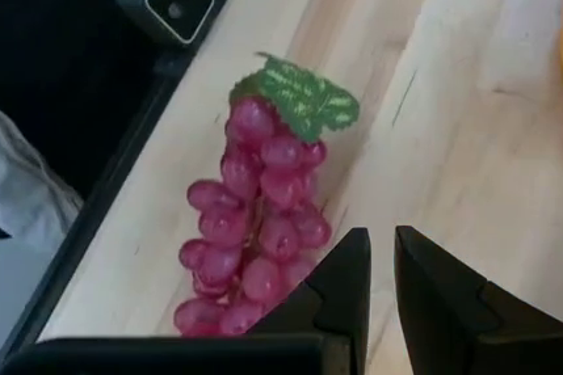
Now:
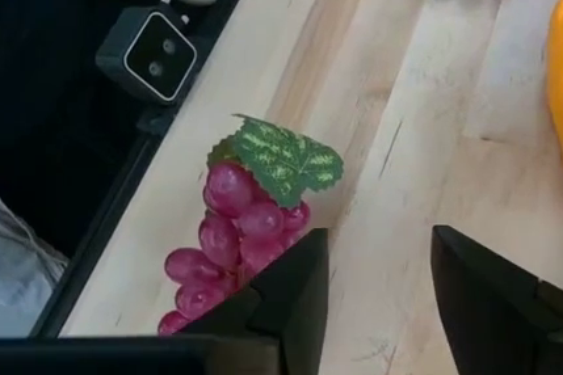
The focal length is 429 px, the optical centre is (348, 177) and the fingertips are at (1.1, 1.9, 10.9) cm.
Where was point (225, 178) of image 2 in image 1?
[249, 112]
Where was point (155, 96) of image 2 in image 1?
[174, 38]
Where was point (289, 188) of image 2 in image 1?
[309, 124]
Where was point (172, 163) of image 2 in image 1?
[190, 102]
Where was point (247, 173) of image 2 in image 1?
[270, 108]
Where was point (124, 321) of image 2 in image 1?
[142, 251]
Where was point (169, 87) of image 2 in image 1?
[188, 29]
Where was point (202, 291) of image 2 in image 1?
[224, 218]
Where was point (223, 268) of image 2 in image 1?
[243, 199]
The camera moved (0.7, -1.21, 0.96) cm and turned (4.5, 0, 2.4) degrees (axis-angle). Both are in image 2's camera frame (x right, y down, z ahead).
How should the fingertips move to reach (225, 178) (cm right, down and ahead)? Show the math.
Match in image 1: (249, 112)
Lens distortion: small
Corrected for the turn = (249, 112) rotated by (-4.5, 0, -2.4) degrees = (248, 150)
Shift in y = 150 - 178 = -28 px
Pixels from centre = 150 - 177 = -27 px
Depth = (focal length × move down - pixels from centre × move ahead) / shift = (429 × (-1.21) - (-27) × 0.96) / (-28) = (-519.09 - (-25.92)) / (-28) = -493.17 / (-28) = 17.6 cm
Right of the camera = (x - centre x) × depth / focal length = (225 - 348) × 17.6 / 429 = -5.0 cm
Down from the camera = (y - centre y) × depth / focal length = (178 - 177) × 17.6 / 429 = 0.0 cm
From the fingertips = (right, down, depth) - fingertips = (-5.0, 0.0, 17.6) - (1.1, 1.9, 10.9) = (-6.1, -1.9, 6.7) cm
Between the fingers? no
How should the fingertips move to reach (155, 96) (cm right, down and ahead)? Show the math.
Match in image 1: (174, 38)
Lens distortion: small
Corrected for the turn = (174, 38) rotated by (-4.5, 0, -2.4) degrees = (173, 82)
Shift in x = 173 - 155 = 18 px
Pixels from centre = 173 - 348 = -175 px
Depth = (focal length × move right - pixels from centre × move ahead) / shift = (429 × 0.7 - (-175) × 0.96) / 18 = (300.3 - (-168)) / 18 = 468.3 / 18 = 26.0 cm
Right of the camera = (x - centre x) × depth / focal length = (155 - 348) × 26.0 / 429 = -11.7 cm
Down from the camera = (y - centre y) × depth / focal length = (96 - 177) × 26.0 / 429 = -4.9 cm
From the fingertips = (right, down, depth) - fingertips = (-11.7, -4.9, 26.0) - (1.1, 1.9, 10.9) = (-12.8, -6.8, 15.1) cm
Between the fingers? no
